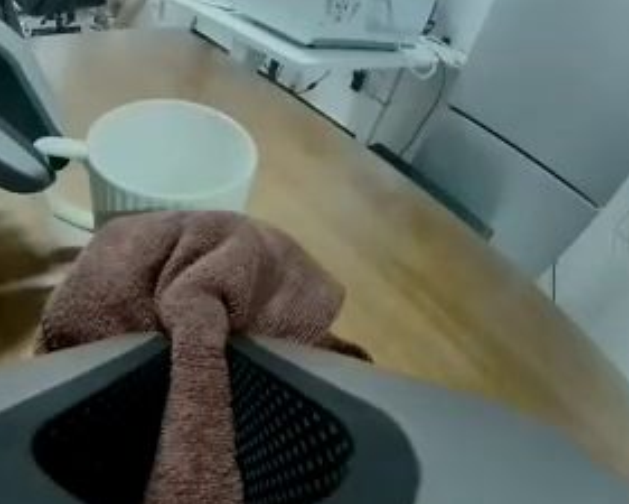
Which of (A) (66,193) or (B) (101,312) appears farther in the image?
(A) (66,193)

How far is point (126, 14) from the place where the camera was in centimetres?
161.4

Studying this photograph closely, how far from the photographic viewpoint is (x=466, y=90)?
0.877 meters

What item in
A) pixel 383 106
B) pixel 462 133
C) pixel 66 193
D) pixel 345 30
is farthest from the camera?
pixel 383 106

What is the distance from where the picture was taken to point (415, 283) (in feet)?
0.998

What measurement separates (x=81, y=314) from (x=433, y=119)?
43.19 inches

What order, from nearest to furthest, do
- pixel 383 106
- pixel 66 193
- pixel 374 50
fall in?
pixel 66 193 < pixel 374 50 < pixel 383 106

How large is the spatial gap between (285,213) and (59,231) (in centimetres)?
18.6

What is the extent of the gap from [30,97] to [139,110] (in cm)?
6.7

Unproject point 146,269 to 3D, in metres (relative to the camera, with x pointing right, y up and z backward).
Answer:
(-0.058, -0.008, -0.110)

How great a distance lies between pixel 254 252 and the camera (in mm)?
115

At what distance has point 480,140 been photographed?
925mm

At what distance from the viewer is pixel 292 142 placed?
0.381m

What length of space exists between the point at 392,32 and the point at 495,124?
1.271 feet

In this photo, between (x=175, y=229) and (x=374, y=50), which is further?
(x=374, y=50)

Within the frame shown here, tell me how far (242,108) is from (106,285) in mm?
354

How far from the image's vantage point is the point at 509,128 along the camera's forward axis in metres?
0.867

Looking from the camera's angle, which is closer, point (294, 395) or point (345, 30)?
point (294, 395)

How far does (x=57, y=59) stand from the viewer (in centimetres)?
33.0

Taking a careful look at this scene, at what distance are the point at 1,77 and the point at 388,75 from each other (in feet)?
5.574

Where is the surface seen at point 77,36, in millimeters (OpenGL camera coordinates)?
(-390, 361, -396)

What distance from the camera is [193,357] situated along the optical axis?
10.1cm

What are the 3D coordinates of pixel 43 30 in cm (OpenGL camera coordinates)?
(-179.9, 149.0, -146.4)
